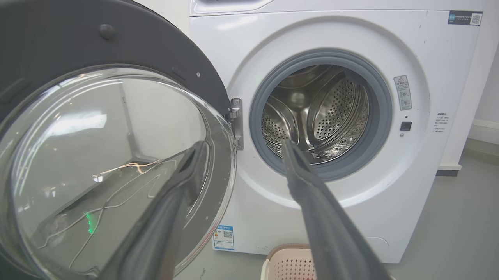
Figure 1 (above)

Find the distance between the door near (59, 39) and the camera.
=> 19.0 centimetres
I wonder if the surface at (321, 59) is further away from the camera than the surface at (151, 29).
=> yes
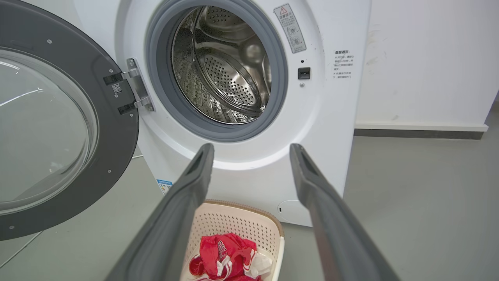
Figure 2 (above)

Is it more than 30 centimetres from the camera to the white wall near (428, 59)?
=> yes
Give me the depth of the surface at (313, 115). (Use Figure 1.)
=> 84.6 centimetres
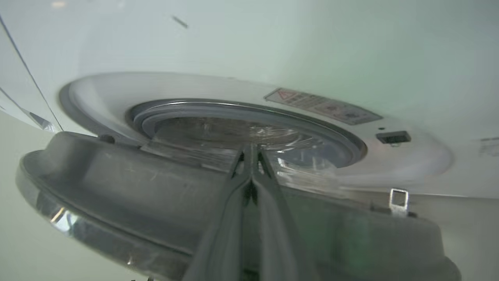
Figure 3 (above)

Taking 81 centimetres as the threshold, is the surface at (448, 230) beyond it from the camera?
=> no
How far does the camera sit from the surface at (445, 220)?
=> 44.7 centimetres
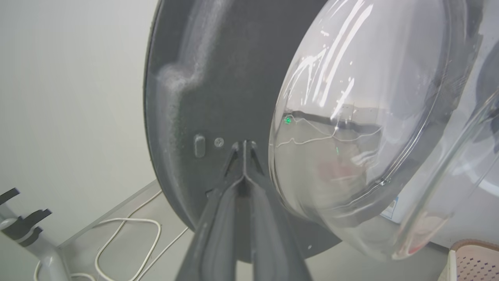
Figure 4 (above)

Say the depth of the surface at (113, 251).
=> 69.7 centimetres
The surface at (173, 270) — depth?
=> 59.7 centimetres
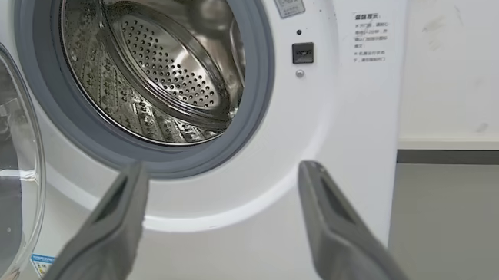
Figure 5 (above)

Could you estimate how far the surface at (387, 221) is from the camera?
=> 47.9 centimetres
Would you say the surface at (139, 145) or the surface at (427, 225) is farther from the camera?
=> the surface at (427, 225)
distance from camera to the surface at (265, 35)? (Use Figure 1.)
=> 40.8 centimetres
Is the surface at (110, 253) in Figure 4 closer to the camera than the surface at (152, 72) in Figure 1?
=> no
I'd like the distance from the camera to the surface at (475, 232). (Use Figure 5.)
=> 83.0 centimetres
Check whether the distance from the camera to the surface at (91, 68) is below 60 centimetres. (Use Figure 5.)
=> no
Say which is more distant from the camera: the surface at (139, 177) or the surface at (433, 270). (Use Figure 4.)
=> the surface at (139, 177)
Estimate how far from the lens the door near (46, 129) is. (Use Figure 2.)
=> 37.4 centimetres
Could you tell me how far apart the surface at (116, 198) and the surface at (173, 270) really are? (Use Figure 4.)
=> 48.5 centimetres
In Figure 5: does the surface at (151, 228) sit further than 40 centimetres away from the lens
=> yes
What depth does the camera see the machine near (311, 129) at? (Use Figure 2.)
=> 40.9 centimetres
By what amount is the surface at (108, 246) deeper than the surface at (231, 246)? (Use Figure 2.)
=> 11.6 centimetres
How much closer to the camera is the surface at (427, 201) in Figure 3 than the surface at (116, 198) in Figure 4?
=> 39.6 centimetres
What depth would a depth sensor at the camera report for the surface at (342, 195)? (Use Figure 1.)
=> 53.8 centimetres
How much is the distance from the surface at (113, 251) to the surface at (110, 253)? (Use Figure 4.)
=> 0.9 centimetres
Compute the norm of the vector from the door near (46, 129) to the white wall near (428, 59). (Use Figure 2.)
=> 124.0 centimetres
